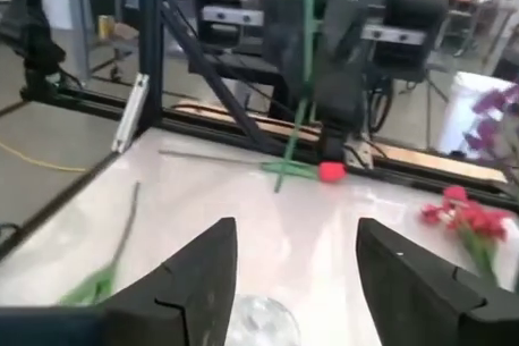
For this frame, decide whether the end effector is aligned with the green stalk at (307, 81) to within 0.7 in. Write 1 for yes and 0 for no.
0
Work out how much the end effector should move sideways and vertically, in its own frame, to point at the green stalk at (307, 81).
right: 0.8 in; up: 1.0 in
